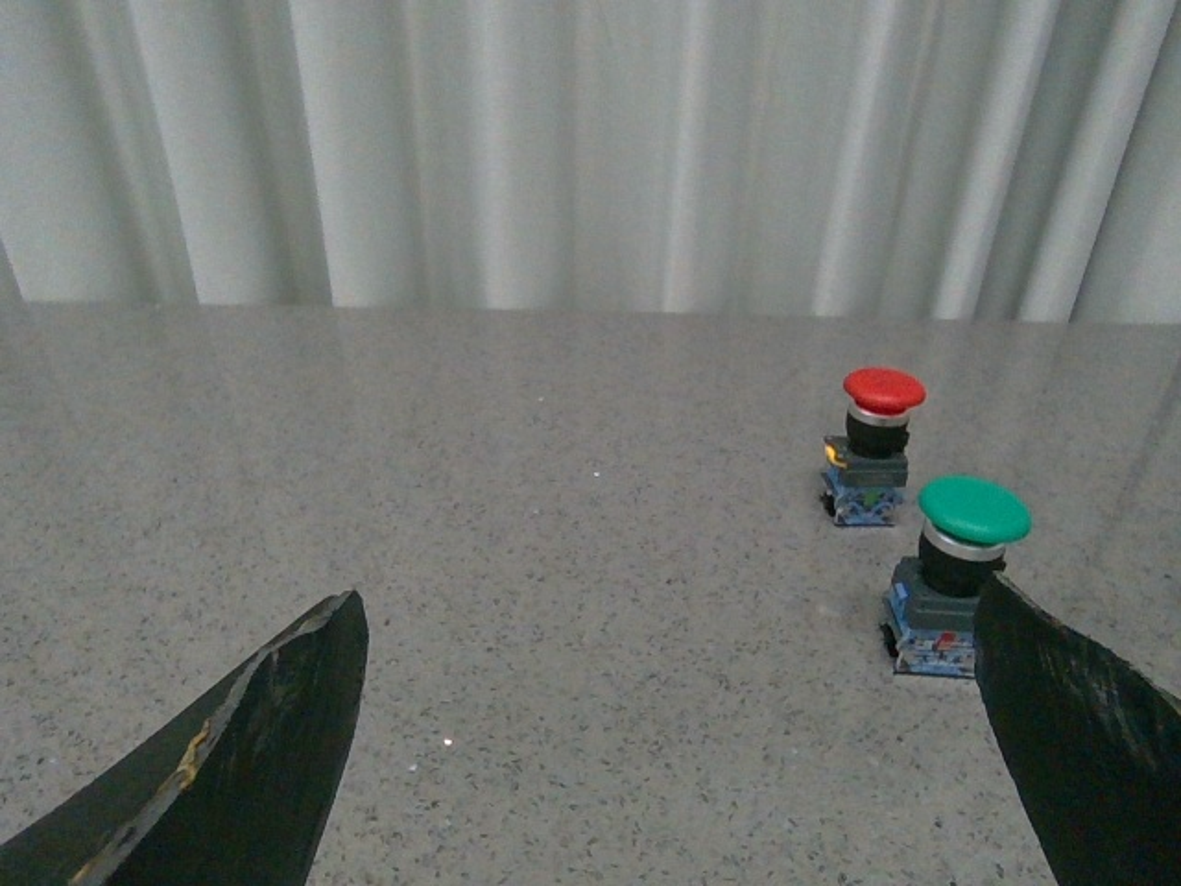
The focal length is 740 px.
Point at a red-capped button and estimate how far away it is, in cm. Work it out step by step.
Pixel: (879, 388)
Edges: (847, 391), (925, 391)
Size in the image = 925 - 847 = 78 px
Actual size: about 3.6 cm
Depth = focal length * actual size / size in the image = 740 * 3.6 / 78 = 34.2 cm
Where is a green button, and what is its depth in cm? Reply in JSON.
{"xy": [969, 508], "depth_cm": 26.2}
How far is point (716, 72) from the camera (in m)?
0.589
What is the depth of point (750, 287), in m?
0.681
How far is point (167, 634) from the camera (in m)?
0.308
